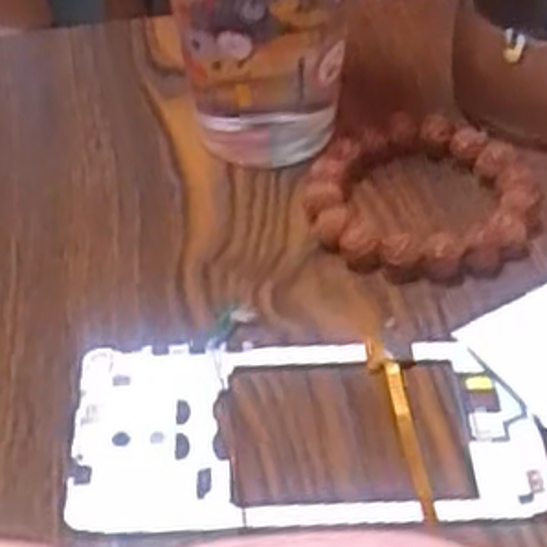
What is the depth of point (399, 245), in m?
0.454
